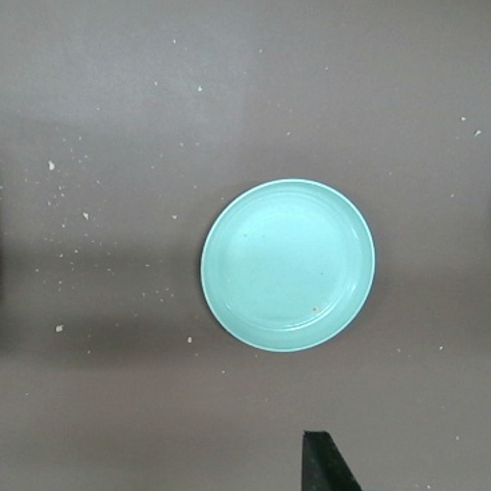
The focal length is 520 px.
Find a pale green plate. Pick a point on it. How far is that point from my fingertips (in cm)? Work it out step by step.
Where the fingertips would meet: at (151, 442), depth ≈ 16.4 cm
Pale green plate: at (288, 266), depth ≈ 60.1 cm
Ahead = object depth - fingertip depth = 60.1 - 16.4 = 43.7 cm
Right of the fingertips ≈ 13.1 cm
Down from the fingertips ≈ -3.9 cm
Distance = √(ahead² + right² + down²) = √(43.7² + 13.1² + (-3.9)²) = 45.8 cm
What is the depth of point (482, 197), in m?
0.605
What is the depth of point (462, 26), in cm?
56.8
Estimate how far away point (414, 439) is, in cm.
65.7
